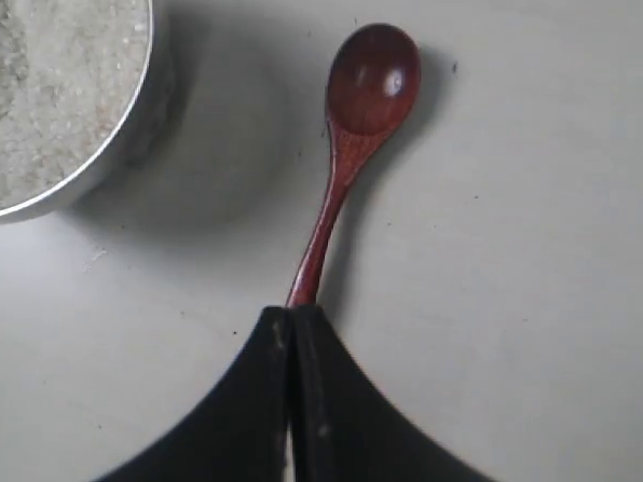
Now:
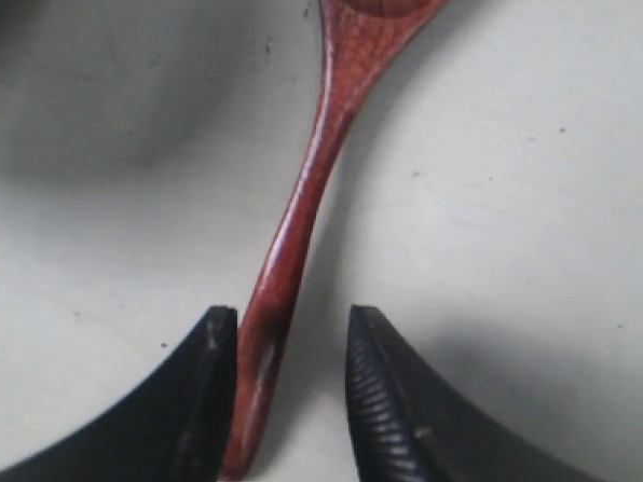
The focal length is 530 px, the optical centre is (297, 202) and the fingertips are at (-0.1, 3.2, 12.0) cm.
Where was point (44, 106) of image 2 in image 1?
[179, 188]
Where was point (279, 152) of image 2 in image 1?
[305, 211]
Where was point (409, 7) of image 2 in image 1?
[377, 130]
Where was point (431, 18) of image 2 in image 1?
[390, 136]
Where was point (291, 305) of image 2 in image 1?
[312, 302]
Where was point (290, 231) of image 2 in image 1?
[311, 256]
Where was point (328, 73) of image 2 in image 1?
[334, 166]
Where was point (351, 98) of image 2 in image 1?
[346, 179]
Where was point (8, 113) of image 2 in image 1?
[160, 193]
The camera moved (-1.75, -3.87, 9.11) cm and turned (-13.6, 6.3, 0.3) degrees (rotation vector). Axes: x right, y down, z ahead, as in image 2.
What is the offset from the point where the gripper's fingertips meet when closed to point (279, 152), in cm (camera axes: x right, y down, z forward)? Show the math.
Match in image 1: (305, 211)
Lens distortion: small
Without the rotation = (305, 211) rotated by (13.6, -6.3, -0.3) degrees = (245, 83)
Disparity in y = 83 - 152 = -69 px
Pixels from centre = 83 - 202 = -119 px
Depth = (focal length * move down - pixels from centre * move ahead) / disparity = (530 * (-3.87) - (-119) * 9.11) / (-69) = (-2051.1 - (-1084.09)) / (-69) = -967.01 / (-69) = 14.0 cm
Right of the camera = (x - centre x) * depth / focal length = (279 - 297) * 14.0 / 530 = -0.5 cm
Down from the camera = (y - centre y) * depth / focal length = (152 - 202) * 14.0 / 530 = -1.3 cm
Offset = (right, down, depth) - fingertips = (-0.5, -1.3, 14.0) - (-0.1, 3.2, 12.0) = (-0.4, -4.5, 2.0) cm
If I closed now, would that point be between the fingertips? no
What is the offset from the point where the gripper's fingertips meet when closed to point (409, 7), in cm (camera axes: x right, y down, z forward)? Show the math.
Match in image 1: (377, 130)
Lens distortion: small
Without the rotation = (377, 130) rotated by (13.6, -6.3, -0.3) degrees = (320, -4)
Disparity in x = 320 - 409 = -89 px
Pixels from centre = 320 - 297 = 23 px
Depth = (focal length * move right - pixels from centre * move ahead) / disparity = (530 * (-1.75) - 23 * 9.11) / (-89) = (-927.5 - 209.53) / (-89) = -1137.03 / (-89) = 12.8 cm
Right of the camera = (x - centre x) * depth / focal length = (409 - 297) * 12.8 / 530 = 2.7 cm
Down from the camera = (y - centre y) * depth / focal length = (7 - 202) * 12.8 / 530 = -4.7 cm
Offset = (right, down, depth) - fingertips = (2.7, -4.7, 12.8) - (-0.1, 3.2, 12.0) = (2.8, -7.9, 0.8) cm
If I closed now, would that point be between the fingertips? no
